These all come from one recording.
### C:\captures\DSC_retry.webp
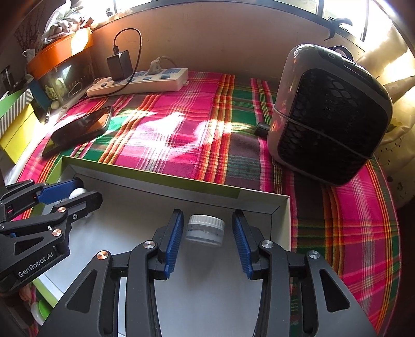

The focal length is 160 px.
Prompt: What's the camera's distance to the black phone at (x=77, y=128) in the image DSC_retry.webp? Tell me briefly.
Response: About 20.0 centimetres from the camera.

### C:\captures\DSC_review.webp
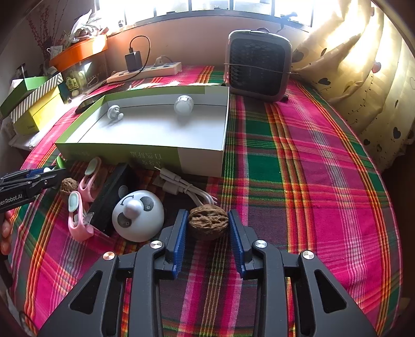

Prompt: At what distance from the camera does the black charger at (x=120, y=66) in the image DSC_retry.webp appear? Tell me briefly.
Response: Roughly 24.4 centimetres from the viewpoint.

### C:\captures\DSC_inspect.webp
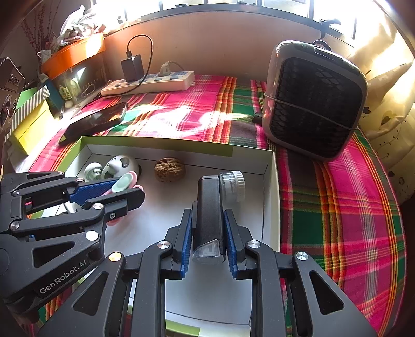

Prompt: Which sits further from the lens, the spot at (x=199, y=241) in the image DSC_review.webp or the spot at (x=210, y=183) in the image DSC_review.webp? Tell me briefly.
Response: The spot at (x=210, y=183) in the image DSC_review.webp, I'd say.

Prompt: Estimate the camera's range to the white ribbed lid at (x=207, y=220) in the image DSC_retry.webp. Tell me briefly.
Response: Roughly 10.4 centimetres.

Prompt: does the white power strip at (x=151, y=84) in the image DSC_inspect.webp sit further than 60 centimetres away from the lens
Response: no

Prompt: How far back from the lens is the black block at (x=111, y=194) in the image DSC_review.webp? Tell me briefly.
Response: Depth: 11.5 centimetres.

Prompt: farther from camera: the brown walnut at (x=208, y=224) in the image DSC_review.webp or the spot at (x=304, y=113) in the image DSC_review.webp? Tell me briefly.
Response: The spot at (x=304, y=113) in the image DSC_review.webp sits farther back.

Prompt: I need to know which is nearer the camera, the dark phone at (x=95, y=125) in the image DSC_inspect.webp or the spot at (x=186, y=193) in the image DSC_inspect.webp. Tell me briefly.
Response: Closer: the spot at (x=186, y=193) in the image DSC_inspect.webp

